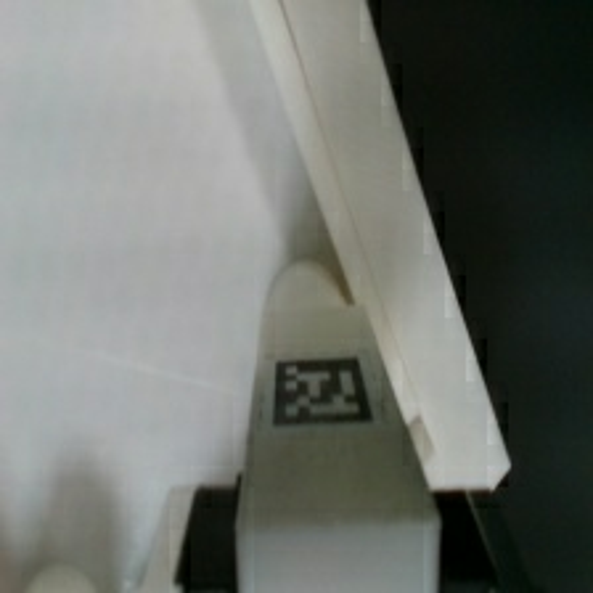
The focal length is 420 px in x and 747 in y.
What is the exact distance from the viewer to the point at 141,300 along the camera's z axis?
0.149 metres

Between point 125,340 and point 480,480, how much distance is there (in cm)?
12.5

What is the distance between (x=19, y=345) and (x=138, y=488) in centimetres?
5.0

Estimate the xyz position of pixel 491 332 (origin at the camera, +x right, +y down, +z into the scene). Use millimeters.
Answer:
(74, 9, 162)

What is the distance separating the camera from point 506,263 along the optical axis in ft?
0.525

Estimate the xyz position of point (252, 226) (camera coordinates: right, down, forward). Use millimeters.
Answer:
(-17, -13, 149)

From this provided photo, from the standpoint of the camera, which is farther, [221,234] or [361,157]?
[221,234]

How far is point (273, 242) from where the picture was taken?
15.0cm

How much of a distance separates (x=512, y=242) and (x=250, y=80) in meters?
0.103

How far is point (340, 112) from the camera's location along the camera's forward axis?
0.394 ft

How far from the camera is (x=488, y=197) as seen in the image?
0.512 ft

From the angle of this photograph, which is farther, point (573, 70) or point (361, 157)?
point (573, 70)

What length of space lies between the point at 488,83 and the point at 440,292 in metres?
0.053

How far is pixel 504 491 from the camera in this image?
0.562 feet

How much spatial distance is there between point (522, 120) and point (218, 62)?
0.361ft

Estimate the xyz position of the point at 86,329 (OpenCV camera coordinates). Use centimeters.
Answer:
(-7.6, 0.7, 14.8)

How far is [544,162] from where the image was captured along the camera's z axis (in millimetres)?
156

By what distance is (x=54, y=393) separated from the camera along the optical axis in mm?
150

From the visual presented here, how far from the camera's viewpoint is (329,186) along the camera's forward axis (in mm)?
123

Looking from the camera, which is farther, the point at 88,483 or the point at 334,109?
the point at 88,483
